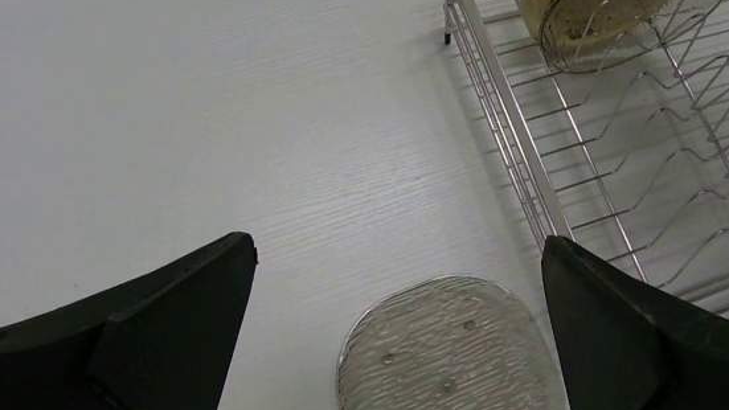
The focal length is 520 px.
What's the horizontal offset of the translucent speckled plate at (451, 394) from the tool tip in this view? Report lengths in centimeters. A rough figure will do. right: 3
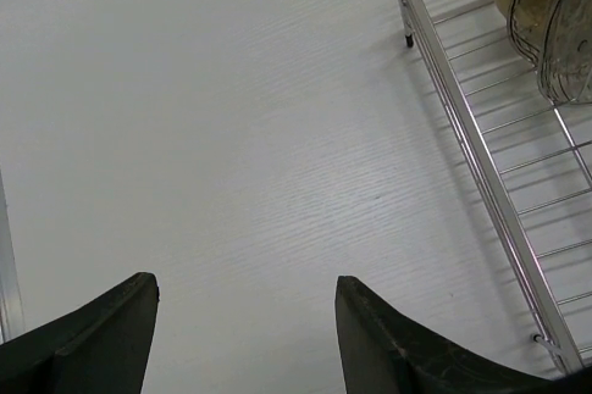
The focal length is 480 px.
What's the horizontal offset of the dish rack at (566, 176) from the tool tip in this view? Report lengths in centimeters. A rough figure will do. right: 22
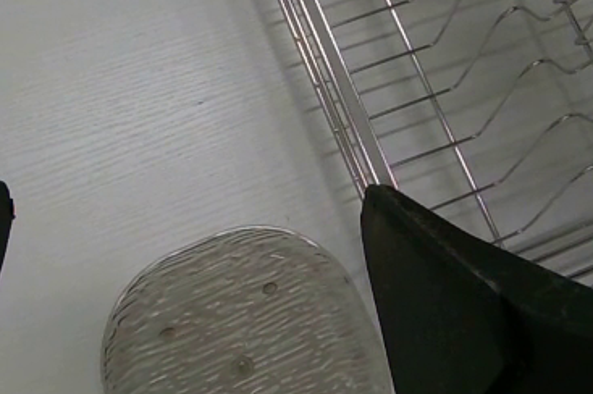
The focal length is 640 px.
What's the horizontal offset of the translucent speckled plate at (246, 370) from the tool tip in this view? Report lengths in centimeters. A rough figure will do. right: 3
